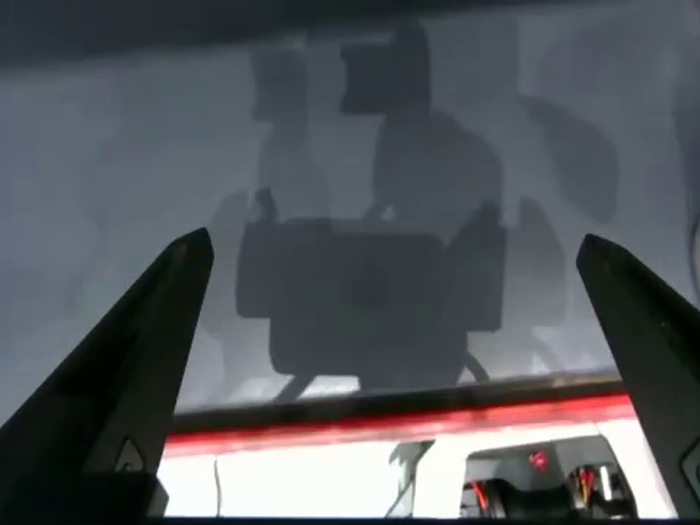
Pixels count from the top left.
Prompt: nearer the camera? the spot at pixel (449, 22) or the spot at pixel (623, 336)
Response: the spot at pixel (623, 336)

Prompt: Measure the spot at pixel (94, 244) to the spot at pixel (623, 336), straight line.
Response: 0.175 m

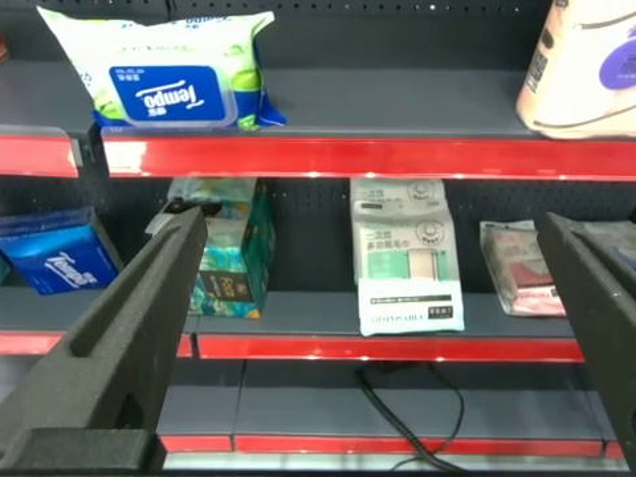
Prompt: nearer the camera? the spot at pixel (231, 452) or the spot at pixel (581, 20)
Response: the spot at pixel (581, 20)

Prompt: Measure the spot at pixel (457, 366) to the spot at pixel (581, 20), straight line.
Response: 0.893 m

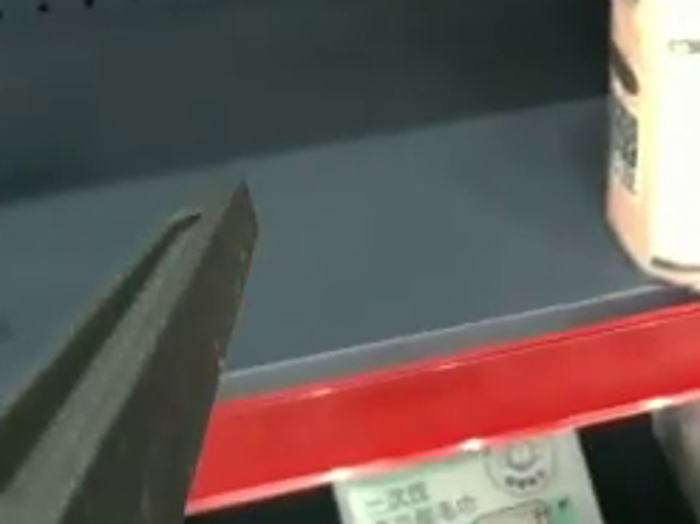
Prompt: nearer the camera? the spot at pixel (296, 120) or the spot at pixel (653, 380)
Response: the spot at pixel (653, 380)

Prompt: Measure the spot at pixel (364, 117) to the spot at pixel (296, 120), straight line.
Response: 0.033 m

